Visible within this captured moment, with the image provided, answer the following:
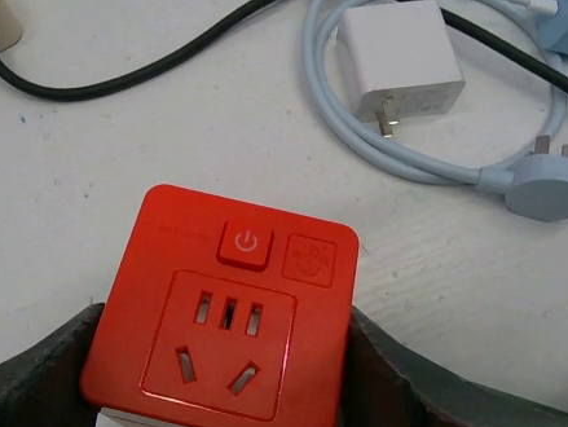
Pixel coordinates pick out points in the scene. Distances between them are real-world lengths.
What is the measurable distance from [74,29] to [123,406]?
263 mm

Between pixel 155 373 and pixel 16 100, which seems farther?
pixel 16 100

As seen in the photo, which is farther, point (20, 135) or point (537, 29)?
point (537, 29)

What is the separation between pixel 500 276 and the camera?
0.250 metres

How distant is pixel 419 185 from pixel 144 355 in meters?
0.192

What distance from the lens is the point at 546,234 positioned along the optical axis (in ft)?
0.854

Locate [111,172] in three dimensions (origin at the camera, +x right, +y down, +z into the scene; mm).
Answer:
(-91, -22, 263)

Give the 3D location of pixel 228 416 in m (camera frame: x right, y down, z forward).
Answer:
(-0.012, 0.045, 0.109)

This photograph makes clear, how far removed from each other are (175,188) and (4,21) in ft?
0.731

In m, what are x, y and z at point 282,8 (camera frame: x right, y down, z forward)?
(-0.001, -0.125, 0.311)

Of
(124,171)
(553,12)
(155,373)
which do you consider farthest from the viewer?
(553,12)

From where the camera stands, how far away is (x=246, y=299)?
0.394 feet

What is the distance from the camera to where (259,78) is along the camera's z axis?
11.43 inches

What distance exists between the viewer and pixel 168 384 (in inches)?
4.34

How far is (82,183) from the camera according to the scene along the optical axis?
0.259 meters

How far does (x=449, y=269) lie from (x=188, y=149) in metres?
0.147

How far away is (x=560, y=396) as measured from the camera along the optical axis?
0.750ft

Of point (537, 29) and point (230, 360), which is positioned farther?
point (537, 29)

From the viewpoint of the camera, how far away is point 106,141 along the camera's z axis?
0.885ft

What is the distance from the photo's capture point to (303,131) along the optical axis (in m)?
0.278

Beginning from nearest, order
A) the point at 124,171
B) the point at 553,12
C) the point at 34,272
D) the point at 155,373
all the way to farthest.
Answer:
the point at 155,373 < the point at 34,272 < the point at 124,171 < the point at 553,12

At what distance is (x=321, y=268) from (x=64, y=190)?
0.599 ft

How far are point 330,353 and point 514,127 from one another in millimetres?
219
